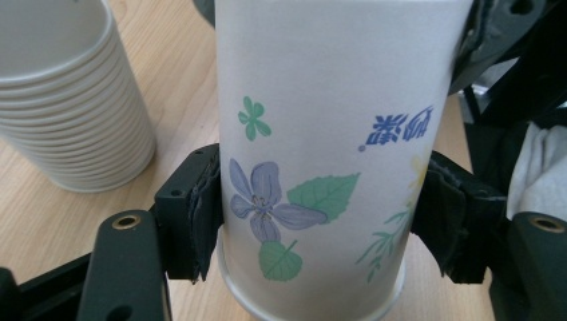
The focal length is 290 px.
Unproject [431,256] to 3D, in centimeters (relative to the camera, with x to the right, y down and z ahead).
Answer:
(10.0, 6.5, 19.6)

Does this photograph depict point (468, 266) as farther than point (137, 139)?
No

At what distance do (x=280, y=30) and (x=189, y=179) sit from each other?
4.6 centimetres

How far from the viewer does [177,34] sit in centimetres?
28.0

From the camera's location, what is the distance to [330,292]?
8.0cm

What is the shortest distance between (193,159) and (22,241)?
0.152 m

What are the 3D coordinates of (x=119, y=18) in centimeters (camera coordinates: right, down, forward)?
(-16.0, -13.9, 28.0)

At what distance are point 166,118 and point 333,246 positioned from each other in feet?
0.631

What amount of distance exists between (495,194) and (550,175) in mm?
200

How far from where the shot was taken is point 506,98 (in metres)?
0.350

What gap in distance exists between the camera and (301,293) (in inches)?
3.18

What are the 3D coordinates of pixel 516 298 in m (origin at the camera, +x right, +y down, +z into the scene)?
(0.051, 0.030, 0.063)

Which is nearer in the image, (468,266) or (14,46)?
(468,266)

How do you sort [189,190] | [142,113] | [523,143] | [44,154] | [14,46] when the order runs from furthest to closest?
[523,143] > [142,113] > [44,154] > [14,46] > [189,190]

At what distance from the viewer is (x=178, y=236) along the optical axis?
72 mm

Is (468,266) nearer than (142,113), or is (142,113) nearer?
(468,266)

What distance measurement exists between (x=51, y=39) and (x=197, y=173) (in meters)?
0.086

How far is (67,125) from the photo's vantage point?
0.451ft

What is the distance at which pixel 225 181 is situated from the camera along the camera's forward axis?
8.1cm

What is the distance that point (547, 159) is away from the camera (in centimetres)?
24.9

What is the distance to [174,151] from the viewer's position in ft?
0.691

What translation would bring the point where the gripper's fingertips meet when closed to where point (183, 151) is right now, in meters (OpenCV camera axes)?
(-0.083, -0.008, 0.100)

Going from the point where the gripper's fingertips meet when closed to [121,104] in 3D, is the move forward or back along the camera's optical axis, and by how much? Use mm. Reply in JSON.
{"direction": "forward", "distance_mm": 43}

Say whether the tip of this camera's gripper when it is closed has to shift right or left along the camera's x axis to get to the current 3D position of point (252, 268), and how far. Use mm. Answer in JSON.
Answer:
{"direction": "left", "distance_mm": 19}

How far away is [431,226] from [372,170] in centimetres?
3.8

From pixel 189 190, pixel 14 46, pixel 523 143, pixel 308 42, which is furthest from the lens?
pixel 523 143

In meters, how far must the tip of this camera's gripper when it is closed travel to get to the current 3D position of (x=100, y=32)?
0.109
